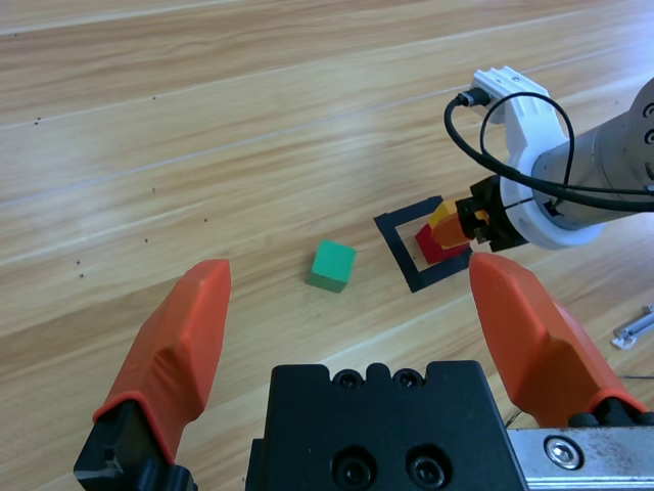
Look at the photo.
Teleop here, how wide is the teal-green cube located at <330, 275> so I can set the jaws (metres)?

I'd say 0.039 metres.

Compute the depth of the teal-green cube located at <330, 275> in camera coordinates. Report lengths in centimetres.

Roughly 41.7 centimetres from the viewpoint.

